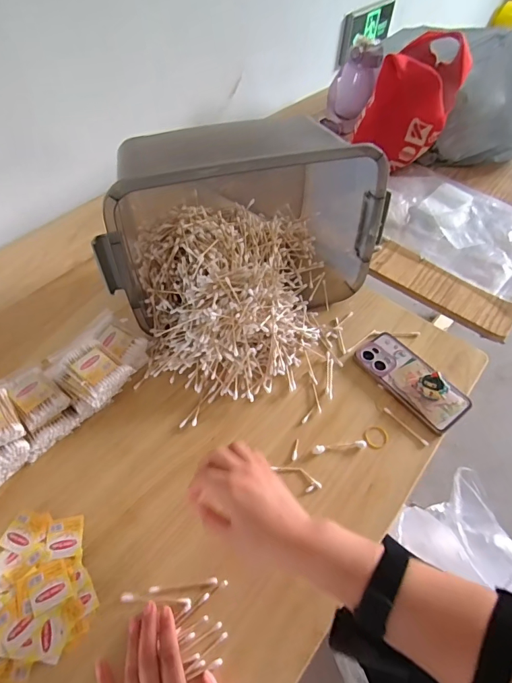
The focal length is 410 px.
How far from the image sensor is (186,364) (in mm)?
581

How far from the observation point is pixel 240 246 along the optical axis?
2.077 ft

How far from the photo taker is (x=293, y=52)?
122.3 cm

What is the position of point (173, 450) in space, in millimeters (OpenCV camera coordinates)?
(-106, 140, 529)

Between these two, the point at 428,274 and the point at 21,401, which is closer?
the point at 21,401

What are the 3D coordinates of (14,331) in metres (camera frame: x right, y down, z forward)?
(-0.383, -0.016, 0.653)

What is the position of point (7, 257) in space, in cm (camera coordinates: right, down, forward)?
(-44.3, -14.9, 73.2)

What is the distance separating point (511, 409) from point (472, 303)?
2.240 ft

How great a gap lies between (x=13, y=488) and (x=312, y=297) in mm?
496

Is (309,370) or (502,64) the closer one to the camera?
(309,370)

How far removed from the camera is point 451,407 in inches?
22.31

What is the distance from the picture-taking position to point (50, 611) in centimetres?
42.4

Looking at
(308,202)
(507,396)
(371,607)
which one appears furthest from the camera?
(507,396)

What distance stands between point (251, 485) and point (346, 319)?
35.8 cm

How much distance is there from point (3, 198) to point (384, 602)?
828 mm

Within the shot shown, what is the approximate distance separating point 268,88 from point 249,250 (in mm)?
789

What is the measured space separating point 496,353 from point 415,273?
795mm

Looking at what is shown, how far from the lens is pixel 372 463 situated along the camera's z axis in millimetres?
525

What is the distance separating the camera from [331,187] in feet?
2.346

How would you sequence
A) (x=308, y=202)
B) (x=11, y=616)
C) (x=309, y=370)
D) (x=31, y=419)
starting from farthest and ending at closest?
(x=308, y=202) → (x=309, y=370) → (x=31, y=419) → (x=11, y=616)

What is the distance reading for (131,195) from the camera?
66.9 cm

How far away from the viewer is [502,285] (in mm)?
749
